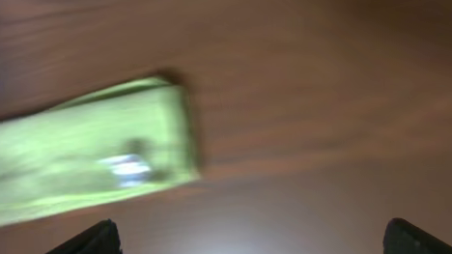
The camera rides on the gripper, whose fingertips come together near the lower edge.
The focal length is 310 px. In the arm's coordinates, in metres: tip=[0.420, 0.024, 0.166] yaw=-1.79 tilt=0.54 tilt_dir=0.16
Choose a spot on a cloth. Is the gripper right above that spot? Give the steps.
Cloth: at (28, 169)
Going straight down, the gripper lands at: (293, 184)
Error right in the image ≈ -0.276 m
Error up in the image ≈ 0.007 m
Image right, in the arm's axes = (cos(yaw), sin(yaw)) = (cos(-1.79), sin(-1.79)) = (-0.217, -0.976)
Image up, in the arm's axes = (-sin(yaw), cos(yaw)) = (0.976, -0.217)
Move = error right × image right + error up × image up = -0.276 × (-0.217, -0.976) + 0.007 × (0.976, -0.217) = (0.067, 0.268) m
New position = tip + move = (0.420, 0.024) + (0.067, 0.268) = (0.487, 0.292) m
Distance to move = √(0.067² + 0.268²) = 0.276 m
Lined up (within 0.02 m)? 0.276 ≥ 0.02, so no
